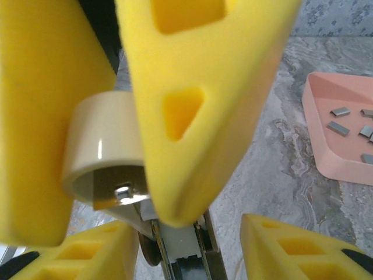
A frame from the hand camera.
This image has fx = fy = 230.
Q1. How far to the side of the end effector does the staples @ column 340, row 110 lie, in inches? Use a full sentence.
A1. The TCP must translate sideways to align with the staples @ column 340, row 110, by 9.3 inches to the right.

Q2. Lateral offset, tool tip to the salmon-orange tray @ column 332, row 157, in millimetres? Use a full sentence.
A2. Measured sideways from the fingers, the position of the salmon-orange tray @ column 332, row 157 is 159 millimetres to the right.

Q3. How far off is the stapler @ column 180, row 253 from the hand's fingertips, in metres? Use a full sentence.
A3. Distance from the claw tips to the stapler @ column 180, row 253 is estimated at 0.011 metres.

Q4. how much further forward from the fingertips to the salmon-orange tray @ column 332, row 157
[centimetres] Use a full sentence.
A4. The forward distance from the fingertips along the gripper's pointing direction to the salmon-orange tray @ column 332, row 157 is 14.6 centimetres.

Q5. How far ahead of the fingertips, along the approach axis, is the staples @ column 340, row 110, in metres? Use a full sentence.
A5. Looking down the gripper's axis, the fingertips are behind the staples @ column 340, row 110 by 0.264 metres.

